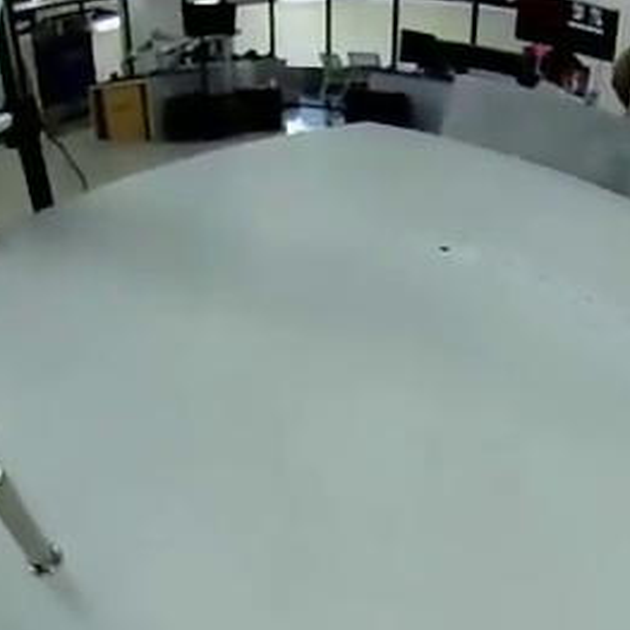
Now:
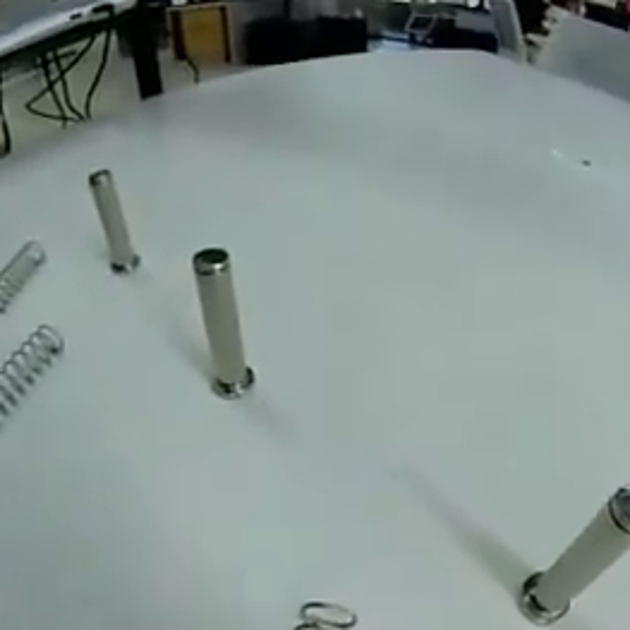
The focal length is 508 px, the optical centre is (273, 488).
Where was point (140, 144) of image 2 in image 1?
[24, 273]
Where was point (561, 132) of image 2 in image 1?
[446, 215]
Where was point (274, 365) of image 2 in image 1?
[88, 545]
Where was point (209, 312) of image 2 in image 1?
[12, 518]
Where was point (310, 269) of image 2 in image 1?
[136, 433]
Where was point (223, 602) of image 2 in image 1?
out of view
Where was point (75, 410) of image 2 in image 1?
out of view
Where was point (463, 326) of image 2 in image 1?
[270, 488]
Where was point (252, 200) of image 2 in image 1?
[103, 348]
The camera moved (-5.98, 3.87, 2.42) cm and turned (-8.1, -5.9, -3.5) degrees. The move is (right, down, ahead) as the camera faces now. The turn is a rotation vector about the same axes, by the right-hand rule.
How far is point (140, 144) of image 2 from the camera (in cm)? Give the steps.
Same point in image 1: (24, 273)
Lens distortion: too large to triangulate
Estimated depth ≈ 38.0 cm
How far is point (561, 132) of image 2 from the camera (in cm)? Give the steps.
Same point in image 1: (446, 215)
Lens distortion: too large to triangulate
Estimated depth ≈ 38.8 cm
